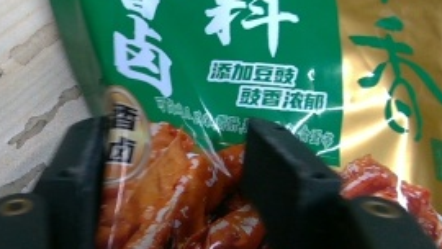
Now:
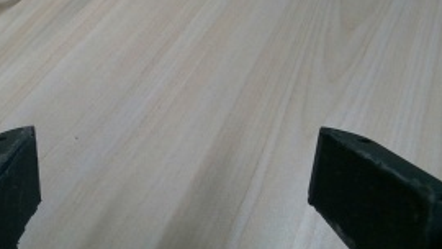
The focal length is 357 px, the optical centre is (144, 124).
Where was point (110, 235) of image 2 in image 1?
out of view
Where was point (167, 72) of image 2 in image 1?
out of view
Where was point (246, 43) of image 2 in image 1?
out of view
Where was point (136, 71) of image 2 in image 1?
out of view
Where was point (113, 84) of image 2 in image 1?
out of view
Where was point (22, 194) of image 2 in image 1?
on the gripper
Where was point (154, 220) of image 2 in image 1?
out of view
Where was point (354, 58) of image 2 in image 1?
out of view
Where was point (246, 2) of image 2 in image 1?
out of view
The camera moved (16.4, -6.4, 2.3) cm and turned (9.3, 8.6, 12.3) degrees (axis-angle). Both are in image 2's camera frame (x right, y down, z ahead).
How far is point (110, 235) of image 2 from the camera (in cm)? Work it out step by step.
Same point in image 1: out of view, so can't triangulate
Depth ≈ 13.6 cm
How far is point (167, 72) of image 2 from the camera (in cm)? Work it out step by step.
Same point in image 1: out of view, so can't triangulate
Depth ≈ 17.6 cm
